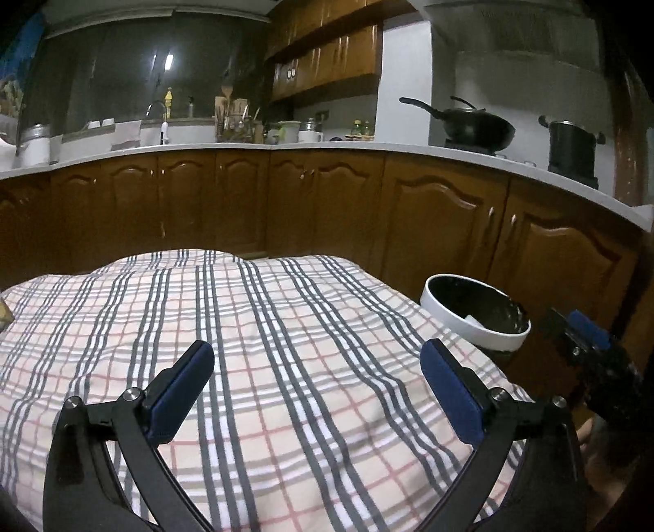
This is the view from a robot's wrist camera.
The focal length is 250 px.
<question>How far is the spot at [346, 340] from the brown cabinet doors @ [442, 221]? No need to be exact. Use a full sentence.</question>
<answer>The spot at [346, 340] and the brown cabinet doors @ [442, 221] sit about 59cm from each other.</answer>
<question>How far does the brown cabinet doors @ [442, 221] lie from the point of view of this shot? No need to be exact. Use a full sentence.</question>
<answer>The picture puts the brown cabinet doors @ [442, 221] at a depth of 70cm.</answer>
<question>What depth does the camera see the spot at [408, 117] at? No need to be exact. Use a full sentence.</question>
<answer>Along the camera's viewing axis, the spot at [408, 117] is 99cm out.</answer>
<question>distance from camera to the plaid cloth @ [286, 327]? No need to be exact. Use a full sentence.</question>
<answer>The plaid cloth @ [286, 327] appears at a camera distance of 30cm.</answer>
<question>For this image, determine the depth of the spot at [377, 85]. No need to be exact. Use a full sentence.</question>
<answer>The spot at [377, 85] has a depth from the camera of 118cm.</answer>
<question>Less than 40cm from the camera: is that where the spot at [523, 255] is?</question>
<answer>No.</answer>
